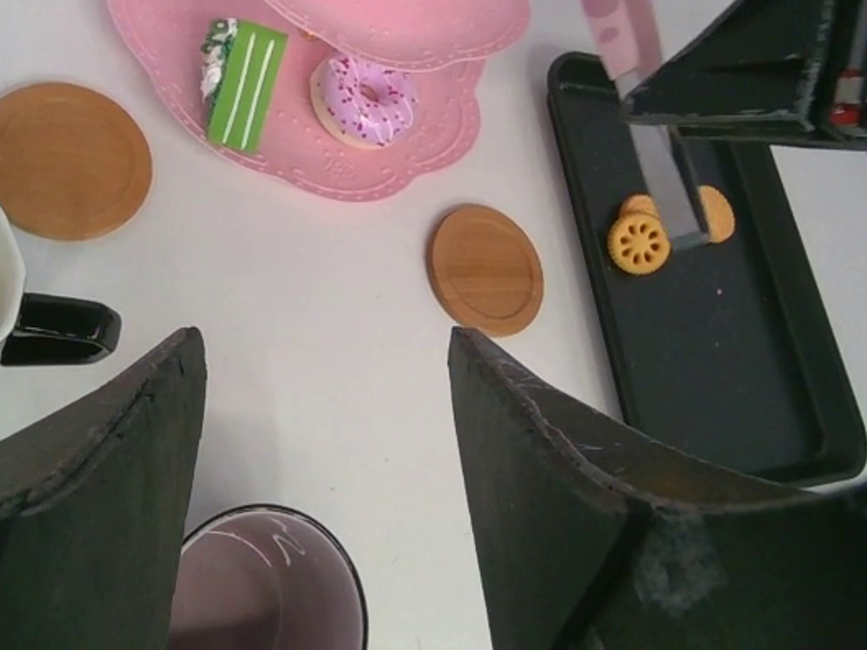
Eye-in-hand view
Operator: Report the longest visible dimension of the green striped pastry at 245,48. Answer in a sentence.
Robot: Tip to tip, the green striped pastry at 245,48 measures about 0.071 meters.
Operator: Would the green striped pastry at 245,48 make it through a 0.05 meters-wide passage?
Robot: yes
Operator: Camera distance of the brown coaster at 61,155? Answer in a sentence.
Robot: In this image, the depth of the brown coaster at 61,155 is roughly 0.373 meters.
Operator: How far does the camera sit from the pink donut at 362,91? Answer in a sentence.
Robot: The distance between the lens and the pink donut at 362,91 is 0.446 meters.
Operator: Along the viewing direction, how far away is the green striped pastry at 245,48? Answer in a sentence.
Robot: The camera's distance to the green striped pastry at 245,48 comes out to 0.393 meters.
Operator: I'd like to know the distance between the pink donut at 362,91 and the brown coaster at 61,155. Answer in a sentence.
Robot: The distance separating the pink donut at 362,91 and the brown coaster at 61,155 is roughly 0.185 meters.
